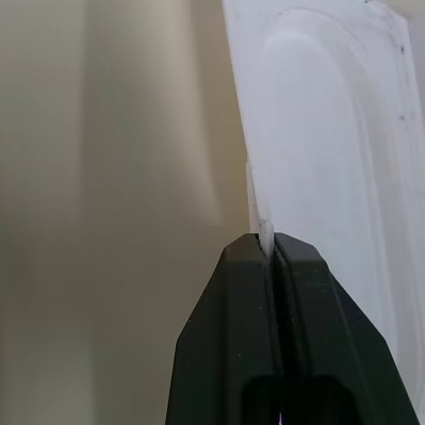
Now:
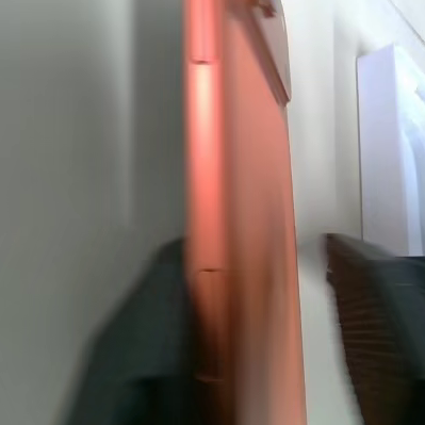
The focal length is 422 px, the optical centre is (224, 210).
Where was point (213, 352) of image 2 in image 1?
moved
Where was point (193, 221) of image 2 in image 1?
moved
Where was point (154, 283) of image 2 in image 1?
on the gripper
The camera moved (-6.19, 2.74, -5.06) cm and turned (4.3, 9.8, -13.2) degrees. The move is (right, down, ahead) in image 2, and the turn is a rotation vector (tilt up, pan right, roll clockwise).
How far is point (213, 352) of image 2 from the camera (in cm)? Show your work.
Same point in image 1: it moved, so can't triangulate
Depth by eye ≈ 6.8 cm
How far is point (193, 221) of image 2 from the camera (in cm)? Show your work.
Same point in image 1: it moved, so can't triangulate
Depth by eye ≈ 7.5 cm
